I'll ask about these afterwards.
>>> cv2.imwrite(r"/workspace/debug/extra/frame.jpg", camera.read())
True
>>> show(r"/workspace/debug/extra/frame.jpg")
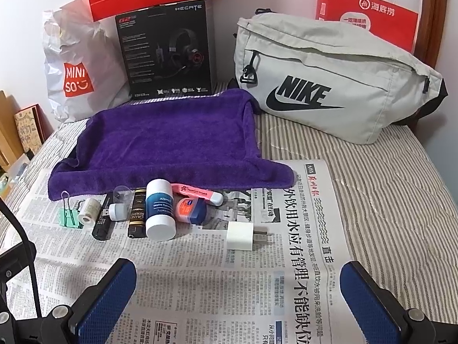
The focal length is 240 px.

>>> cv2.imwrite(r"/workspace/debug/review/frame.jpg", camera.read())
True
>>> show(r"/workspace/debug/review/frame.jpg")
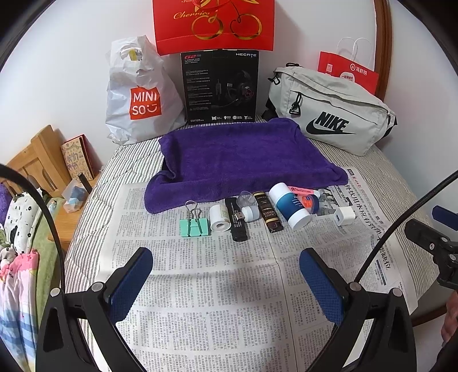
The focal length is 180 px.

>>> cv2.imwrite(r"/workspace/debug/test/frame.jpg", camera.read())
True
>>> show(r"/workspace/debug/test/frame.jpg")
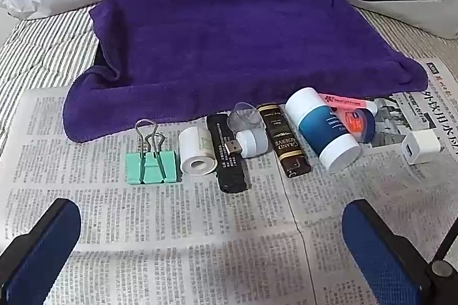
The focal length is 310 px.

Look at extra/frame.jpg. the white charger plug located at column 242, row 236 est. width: 3.1 cm.
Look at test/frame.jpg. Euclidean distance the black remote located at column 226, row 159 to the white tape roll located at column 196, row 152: 2.8 cm.
